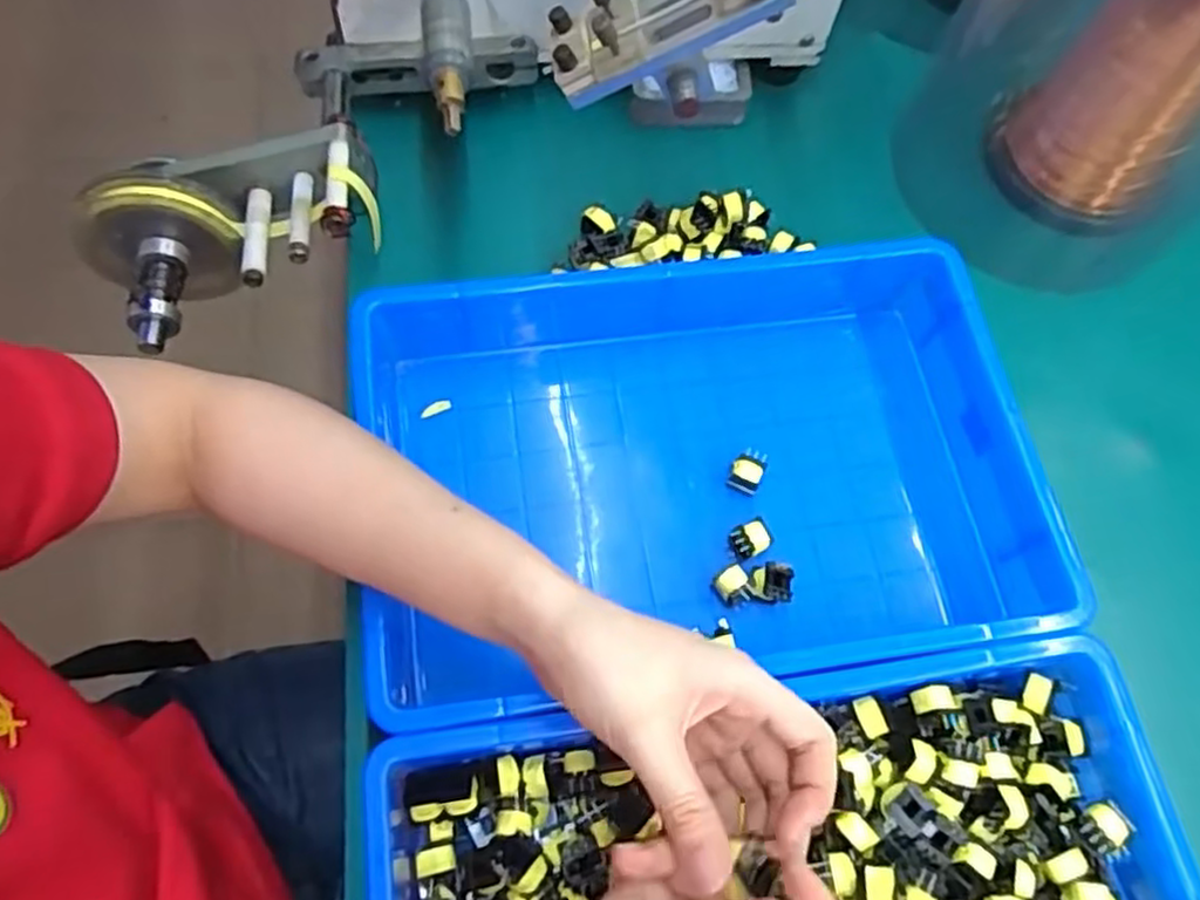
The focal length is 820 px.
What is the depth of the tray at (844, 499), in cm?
47.6
